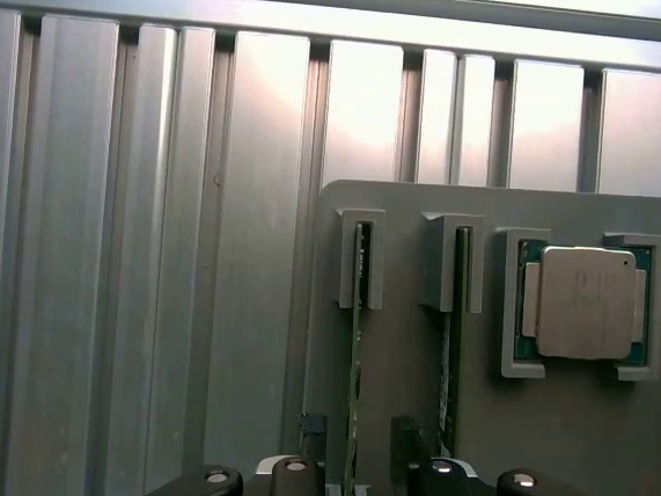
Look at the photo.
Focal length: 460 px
Q1. distance from camera to the grey holder at pixel (570, 439)?
A. 0.18 m
B. 0.12 m
A1. A

Q2. Compare the depth of the ram at pixel (357, 323) and the spot at pixel (31, 146); which is closer to the camera?
A. the spot at pixel (31, 146)
B. the ram at pixel (357, 323)
A2. B

Q3. Tell me how far into the scene the square silver processor at pixel (581, 303) sits, measured from the camera.
A. 0.38 m
B. 0.17 m
A3. B

Q4. Can you tell how far the spot at pixel (391, 199) is from the camera?
A. 0.19 m
B. 0.09 m
A4. A

Q5. Can you tell how far the spot at pixel (164, 46) is from the camera?
A. 0.11 m
B. 0.19 m
A5. B

Q6. Could you work out the distance between the grey holder at pixel (570, 439) and the ram at pixel (357, 323)?
A. 0.18 m
B. 0.11 m
C. 0.30 m
A6. B

Q7. Camera distance of the spot at pixel (338, 190)?
A. 0.09 m
B. 0.19 m
C. 0.04 m
D. 0.40 m
A7. B

Q8. What's the z-distance of the spot at pixel (501, 74) from the camera?
A. 0.14 m
B. 0.20 m
C. 0.29 m
A8. B

